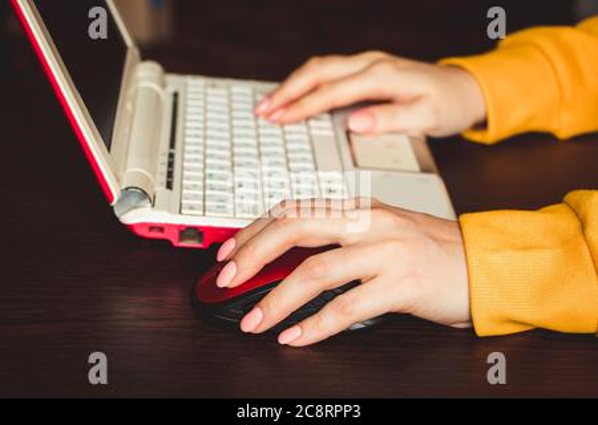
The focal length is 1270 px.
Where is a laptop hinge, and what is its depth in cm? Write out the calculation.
Position in the image: (145, 129)
Edge pixels: (140, 190), (152, 63)
Apparent size = √((152 − 140)² + (190 − 63)²) = 128 px
Physical size ≈ 7.6 cm
Distance from the camera = focal length × physical size ÷ apparent size = 1270 × 7.6 ÷ 128 = 75.4 cm
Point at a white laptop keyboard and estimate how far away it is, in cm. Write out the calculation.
Position in the image: (249, 154)
Edge pixels: (185, 134), (346, 187)
Apparent size = √((346 − 185)² + (187 − 134)²) = 169 px
Physical size ≈ 10.1 cm
Distance from the camera = focal length × physical size ÷ apparent size = 1270 × 10.1 ÷ 169 = 75.9 cm
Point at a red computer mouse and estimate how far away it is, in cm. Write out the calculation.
Position in the image: (259, 290)
Edge pixels: (193, 295), (359, 283)
Apparent size = √((359 − 193)² + (295 − 283)²) = 166 px
Physical size ≈ 8.4 cm
Distance from the camera = focal length × physical size ÷ apparent size = 1270 × 8.4 ÷ 166 = 64.3 cm
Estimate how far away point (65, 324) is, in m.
0.640
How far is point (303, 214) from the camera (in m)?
0.659
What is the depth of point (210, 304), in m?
0.646
